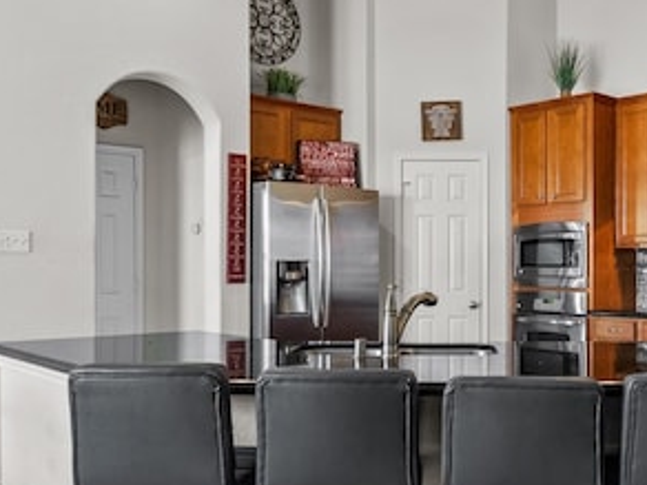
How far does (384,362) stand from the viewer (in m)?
2.39

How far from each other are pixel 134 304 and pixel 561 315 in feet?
10.1

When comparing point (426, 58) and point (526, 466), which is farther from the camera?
point (426, 58)

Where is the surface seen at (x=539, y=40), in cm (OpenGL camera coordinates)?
(172, 160, -621)

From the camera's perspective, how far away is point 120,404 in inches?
80.0

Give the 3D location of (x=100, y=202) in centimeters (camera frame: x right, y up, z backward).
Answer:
(-153, 27, -595)

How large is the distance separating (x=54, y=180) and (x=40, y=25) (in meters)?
0.84

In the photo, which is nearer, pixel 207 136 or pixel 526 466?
pixel 526 466

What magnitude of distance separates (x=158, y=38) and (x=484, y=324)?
2982mm

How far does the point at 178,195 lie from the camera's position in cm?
611

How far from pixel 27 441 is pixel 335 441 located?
1505 millimetres

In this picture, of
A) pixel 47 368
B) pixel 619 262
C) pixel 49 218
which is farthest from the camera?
pixel 619 262

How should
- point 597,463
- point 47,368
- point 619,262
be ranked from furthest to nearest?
1. point 619,262
2. point 47,368
3. point 597,463

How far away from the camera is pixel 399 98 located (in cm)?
607

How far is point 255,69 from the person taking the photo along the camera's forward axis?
614 cm

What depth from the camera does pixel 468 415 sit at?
185 centimetres

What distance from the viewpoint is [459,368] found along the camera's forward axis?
2.29 m

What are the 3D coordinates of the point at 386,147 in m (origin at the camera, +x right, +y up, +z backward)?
(0.49, 0.72, -6.06)

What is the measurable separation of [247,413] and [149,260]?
3.87 meters

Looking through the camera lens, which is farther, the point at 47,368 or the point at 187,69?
the point at 187,69

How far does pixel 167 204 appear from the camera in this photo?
244 inches

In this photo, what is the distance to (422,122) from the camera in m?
6.04

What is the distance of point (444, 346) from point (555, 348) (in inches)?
17.4
